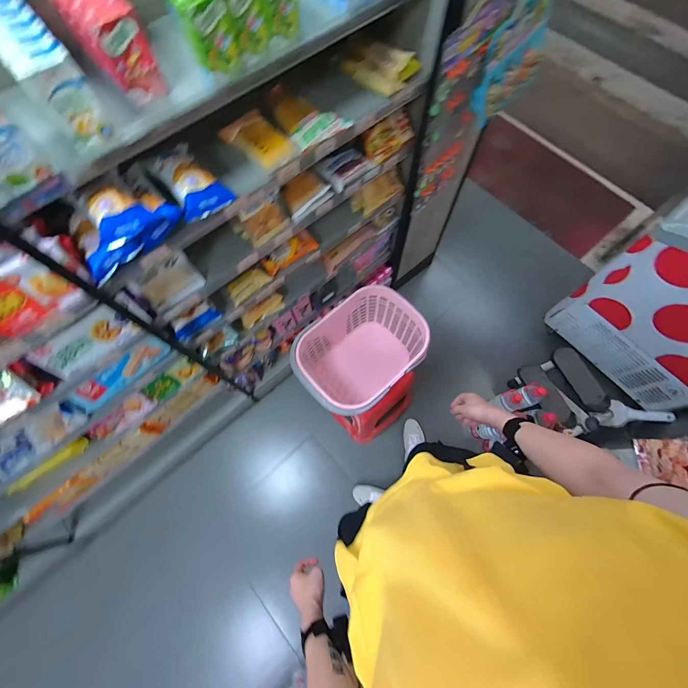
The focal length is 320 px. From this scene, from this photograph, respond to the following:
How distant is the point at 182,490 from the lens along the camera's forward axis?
165.3cm

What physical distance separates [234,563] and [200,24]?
7.377 ft

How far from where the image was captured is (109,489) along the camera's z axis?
1.368 meters

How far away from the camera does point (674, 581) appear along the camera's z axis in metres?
0.206

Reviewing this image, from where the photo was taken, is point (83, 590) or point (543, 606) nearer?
point (543, 606)

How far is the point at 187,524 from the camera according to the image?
1.734m

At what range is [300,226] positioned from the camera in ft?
2.940

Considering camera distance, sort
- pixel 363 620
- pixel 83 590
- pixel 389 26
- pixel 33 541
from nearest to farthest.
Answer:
pixel 363 620 < pixel 389 26 < pixel 33 541 < pixel 83 590

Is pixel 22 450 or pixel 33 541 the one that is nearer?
pixel 22 450

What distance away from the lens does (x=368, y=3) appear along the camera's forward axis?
626 millimetres

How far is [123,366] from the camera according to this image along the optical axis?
2.845ft

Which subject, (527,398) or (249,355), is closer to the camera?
(249,355)

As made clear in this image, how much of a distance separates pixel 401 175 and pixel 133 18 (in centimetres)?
82.2

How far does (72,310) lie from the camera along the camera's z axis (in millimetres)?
620

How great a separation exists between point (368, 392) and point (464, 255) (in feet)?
4.007

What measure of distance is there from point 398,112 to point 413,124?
7.2cm

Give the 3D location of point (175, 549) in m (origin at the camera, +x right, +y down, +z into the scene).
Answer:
(-0.914, 1.113, 1.760)

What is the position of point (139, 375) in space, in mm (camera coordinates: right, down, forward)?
(-576, 88, 915)

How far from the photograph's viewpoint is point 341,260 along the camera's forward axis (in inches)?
48.78

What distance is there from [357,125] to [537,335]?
5.180ft

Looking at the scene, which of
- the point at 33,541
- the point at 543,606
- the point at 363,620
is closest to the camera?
the point at 543,606

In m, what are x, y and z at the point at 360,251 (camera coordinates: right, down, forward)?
(0.067, -0.373, 1.315)

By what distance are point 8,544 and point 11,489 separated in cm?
31.7
